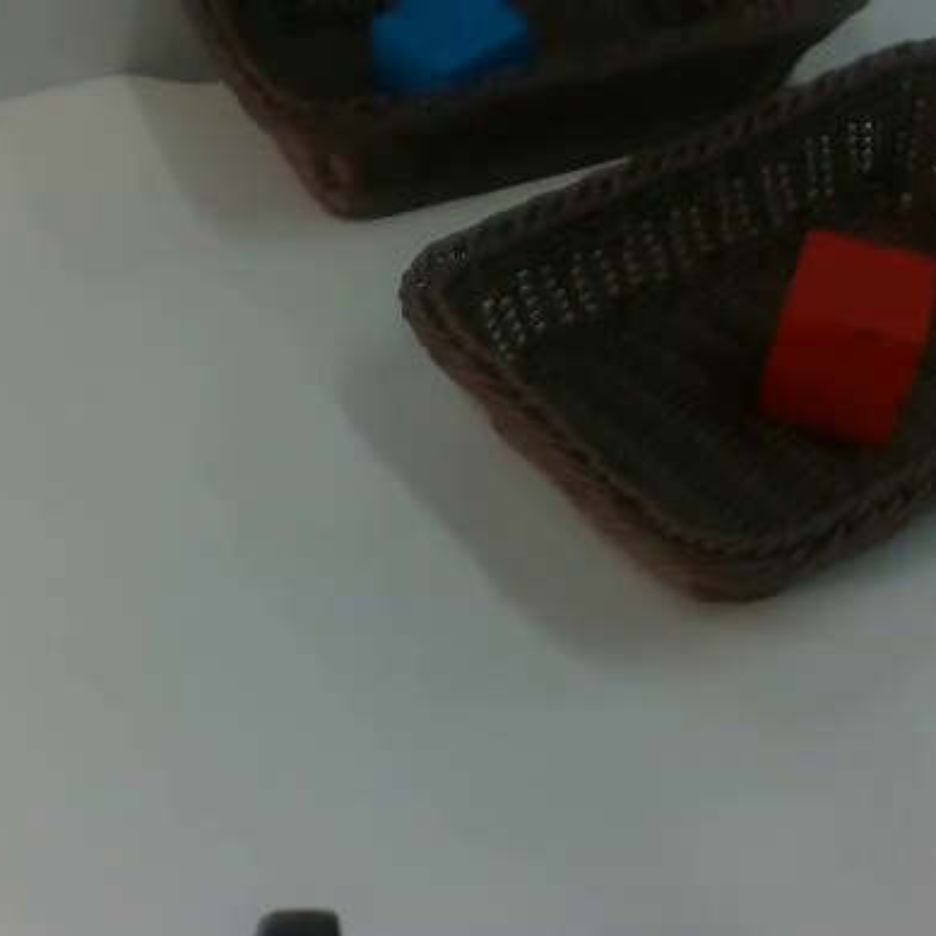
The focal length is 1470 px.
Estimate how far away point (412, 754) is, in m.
0.476
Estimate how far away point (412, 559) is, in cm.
53.1
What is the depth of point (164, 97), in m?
0.733
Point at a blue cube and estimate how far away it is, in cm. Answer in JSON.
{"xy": [446, 37], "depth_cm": 63.2}
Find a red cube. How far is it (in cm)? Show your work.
Location: (848, 338)
Endpoints: (822, 432), (878, 246)
Apparent size = sqrt((878 - 822)**2 + (432 - 246)**2) = 194 px
True size ~ 6.8 cm
Distance = focal length * true size / apparent size = 1470 * 6.8 / 194 = 51.5 cm
